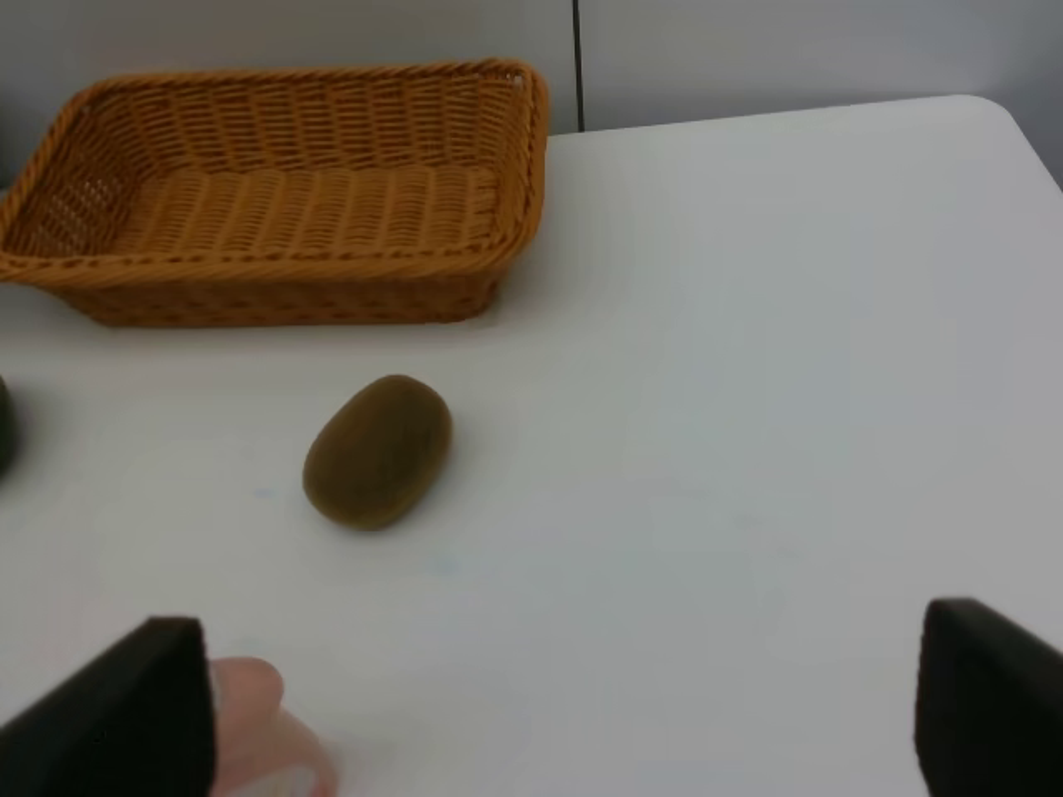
**Not the length, the width: how wide is the kiwi @ (379, 452)? Use a full sentence.**
To grasp the kiwi @ (379, 452), the gripper must open about 78 millimetres.

**what is distance of the kiwi @ (379, 452) to the camera
Use a full sentence.**
The range from the camera to the kiwi @ (379, 452) is 455 millimetres.

